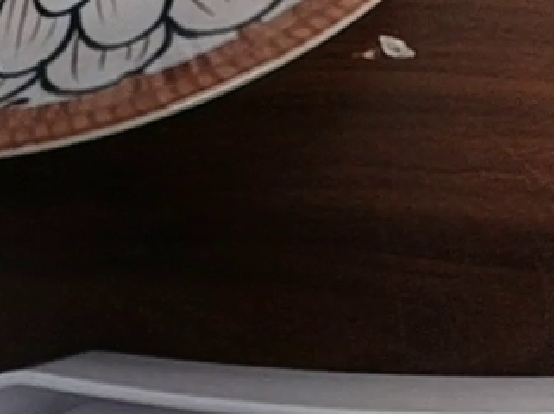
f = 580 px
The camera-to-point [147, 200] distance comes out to 11.8 centimetres.
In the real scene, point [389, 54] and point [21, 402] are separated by 10.1 centimetres, point to point.
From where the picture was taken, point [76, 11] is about 11.2 centimetres away.
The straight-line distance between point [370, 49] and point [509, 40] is 3.5 centimetres.
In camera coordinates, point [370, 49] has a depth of 12.5 centimetres.
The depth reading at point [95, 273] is 11.5 centimetres.
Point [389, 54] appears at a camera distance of 12.5 centimetres.
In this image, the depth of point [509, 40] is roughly 12.8 centimetres.
